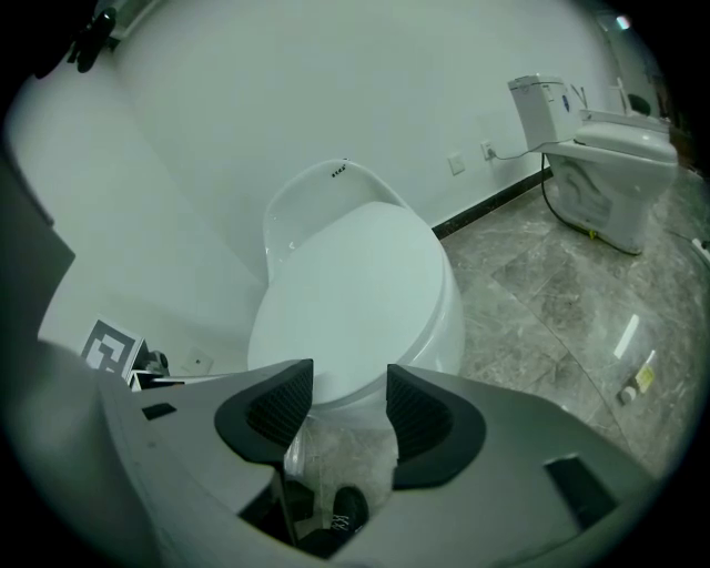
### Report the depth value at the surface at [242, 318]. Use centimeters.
Depth: 69.0 cm.

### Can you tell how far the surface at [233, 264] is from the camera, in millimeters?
Maybe 777 mm.

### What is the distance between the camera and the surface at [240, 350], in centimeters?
Estimated at 60.0 cm.

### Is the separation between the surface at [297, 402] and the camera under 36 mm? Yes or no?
no

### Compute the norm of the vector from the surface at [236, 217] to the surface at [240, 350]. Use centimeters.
Looks like 63.1 cm.

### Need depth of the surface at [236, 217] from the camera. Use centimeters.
Roughly 71.5 cm from the viewpoint.

